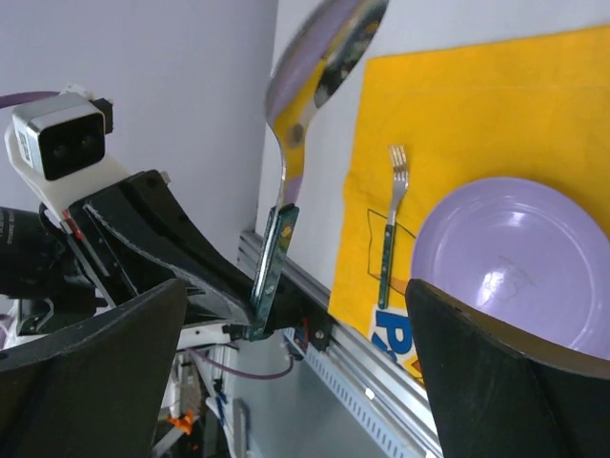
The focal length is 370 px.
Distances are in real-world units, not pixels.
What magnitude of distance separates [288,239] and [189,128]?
2.254ft

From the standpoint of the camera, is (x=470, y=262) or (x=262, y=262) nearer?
(x=262, y=262)

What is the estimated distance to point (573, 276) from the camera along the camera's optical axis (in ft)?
0.987

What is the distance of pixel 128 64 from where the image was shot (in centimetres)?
69.3

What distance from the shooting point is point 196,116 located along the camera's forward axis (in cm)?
78.6

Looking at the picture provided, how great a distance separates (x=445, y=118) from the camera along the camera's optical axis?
0.406 metres

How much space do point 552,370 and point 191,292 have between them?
206 millimetres

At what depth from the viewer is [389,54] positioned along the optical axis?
18.69 inches

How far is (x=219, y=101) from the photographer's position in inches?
31.46

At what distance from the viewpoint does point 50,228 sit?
0.278 metres

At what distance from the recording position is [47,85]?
0.645 metres

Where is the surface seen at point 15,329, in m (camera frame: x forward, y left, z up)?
(0.341, 0.267, -0.090)

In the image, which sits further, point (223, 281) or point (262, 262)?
point (223, 281)

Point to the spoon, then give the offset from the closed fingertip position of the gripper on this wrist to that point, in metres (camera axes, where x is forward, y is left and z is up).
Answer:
[315,67], offset (-0.030, -0.007, 0.073)

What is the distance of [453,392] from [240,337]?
554 mm

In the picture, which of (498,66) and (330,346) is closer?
(498,66)

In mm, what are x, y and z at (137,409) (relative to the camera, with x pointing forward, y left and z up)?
(103, 47, -50)

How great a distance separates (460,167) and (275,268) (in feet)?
0.921
